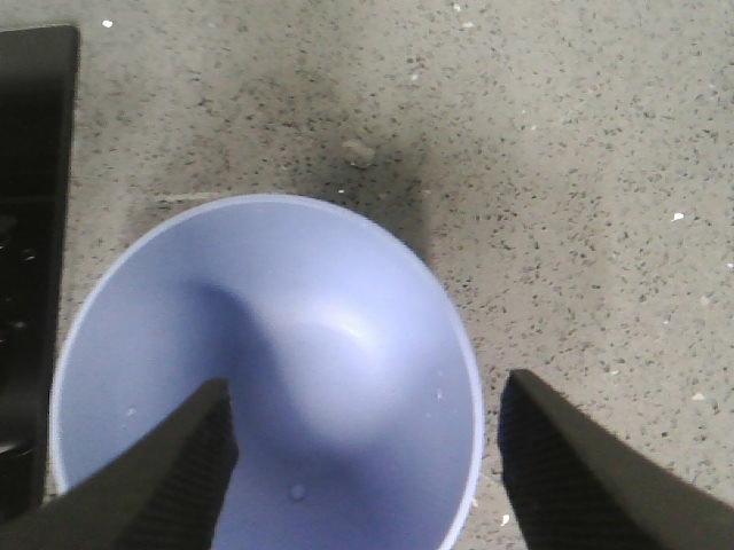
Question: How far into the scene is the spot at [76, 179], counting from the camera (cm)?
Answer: 29.7

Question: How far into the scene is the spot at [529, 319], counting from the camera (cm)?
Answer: 25.2

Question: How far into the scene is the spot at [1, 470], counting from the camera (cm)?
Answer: 27.0

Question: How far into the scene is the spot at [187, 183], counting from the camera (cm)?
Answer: 28.7

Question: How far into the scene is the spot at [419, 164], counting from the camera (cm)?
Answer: 27.2

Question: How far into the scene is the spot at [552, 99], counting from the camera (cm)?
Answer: 26.8

